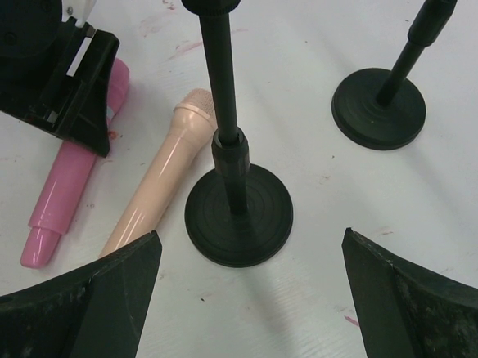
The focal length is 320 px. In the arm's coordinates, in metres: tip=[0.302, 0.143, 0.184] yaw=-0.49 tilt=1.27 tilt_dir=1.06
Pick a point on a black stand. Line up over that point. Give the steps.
Black stand: pixel (377, 106)
Where the gripper would land: (248, 287)
Offset right in the image ≈ 0.146 m
Offset up in the image ≈ 0.199 m
Image right, in the arm's axes = (cos(yaw), sin(yaw)) = (cos(-0.49), sin(-0.49)) = (0.882, -0.471)
Image up, in the arm's axes = (-sin(yaw), cos(yaw)) = (0.471, 0.882)
Move = offset right * image right + offset up * image up = 0.146 * (0.882, -0.471) + 0.199 * (0.471, 0.882) = (0.223, 0.107) m
Target = tip + move = (0.302, 0.143) + (0.223, 0.107) = (0.525, 0.250) m
Distance to move = sqrt(0.223^2 + 0.107^2) = 0.247 m
Lined up before the move (within 0.02 m)? 0.247 >= 0.02, so no
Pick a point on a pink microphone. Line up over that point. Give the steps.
Pink microphone: pixel (62, 191)
Where the gripper would land: (248, 287)
Offset right in the image ≈ -0.178 m
Offset up in the image ≈ 0.084 m
Image right, in the arm's axes = (cos(yaw), sin(yaw)) = (cos(-0.49), sin(-0.49)) = (0.882, -0.471)
Image up, in the arm's axes = (-sin(yaw), cos(yaw)) = (0.471, 0.882)
Move = offset right * image right + offset up * image up = -0.178 * (0.882, -0.471) + 0.084 * (0.471, 0.882) = (-0.117, 0.158) m
Target = tip + move = (0.302, 0.143) + (-0.117, 0.158) = (0.185, 0.301) m
Distance to move = sqrt((-0.117)^2 + 0.158^2) = 0.197 m
Lined up before the move (within 0.02 m)? 0.197 >= 0.02, so no
